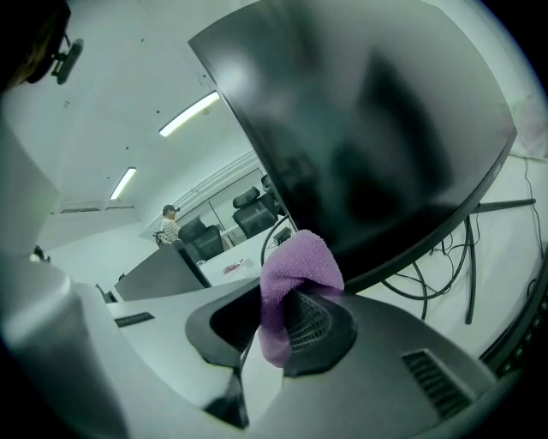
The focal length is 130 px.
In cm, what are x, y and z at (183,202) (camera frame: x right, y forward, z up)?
(-252.1, 318.7, 34.8)

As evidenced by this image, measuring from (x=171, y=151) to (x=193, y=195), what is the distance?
4.387 ft

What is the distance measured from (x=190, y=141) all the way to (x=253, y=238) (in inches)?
136.24

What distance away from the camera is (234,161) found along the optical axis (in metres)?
2.749

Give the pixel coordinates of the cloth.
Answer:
(294, 273)

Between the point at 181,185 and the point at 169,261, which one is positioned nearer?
the point at 169,261

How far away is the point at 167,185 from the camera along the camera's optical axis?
314.5cm

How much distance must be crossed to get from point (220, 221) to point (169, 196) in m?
1.738

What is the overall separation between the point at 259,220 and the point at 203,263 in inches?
29.99

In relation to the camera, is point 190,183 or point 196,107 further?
point 190,183

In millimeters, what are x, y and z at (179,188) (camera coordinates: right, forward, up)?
(-2711, 3197, 778)

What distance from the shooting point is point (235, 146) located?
306.7 cm

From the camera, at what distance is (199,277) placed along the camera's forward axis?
1.387 feet

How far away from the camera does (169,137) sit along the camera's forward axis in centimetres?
223.9

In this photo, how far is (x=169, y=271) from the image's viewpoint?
39.8 cm

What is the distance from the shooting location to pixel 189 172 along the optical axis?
3.122m

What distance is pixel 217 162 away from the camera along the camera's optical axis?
3.124 meters

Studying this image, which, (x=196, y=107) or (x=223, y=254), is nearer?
(x=223, y=254)
